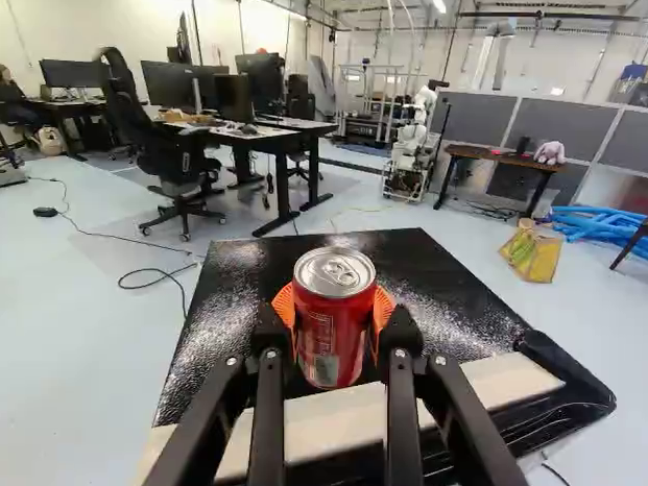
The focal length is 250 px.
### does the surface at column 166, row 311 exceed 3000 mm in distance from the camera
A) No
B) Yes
A) No

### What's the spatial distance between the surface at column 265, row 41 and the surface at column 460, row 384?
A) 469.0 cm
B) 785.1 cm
B) 785.1 cm

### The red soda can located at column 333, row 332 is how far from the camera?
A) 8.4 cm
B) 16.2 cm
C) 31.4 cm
B) 16.2 cm

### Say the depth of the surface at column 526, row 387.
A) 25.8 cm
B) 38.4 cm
A) 25.8 cm

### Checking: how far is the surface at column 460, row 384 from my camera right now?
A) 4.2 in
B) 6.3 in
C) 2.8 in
A) 4.2 in

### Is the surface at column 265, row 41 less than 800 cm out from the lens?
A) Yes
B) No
A) Yes

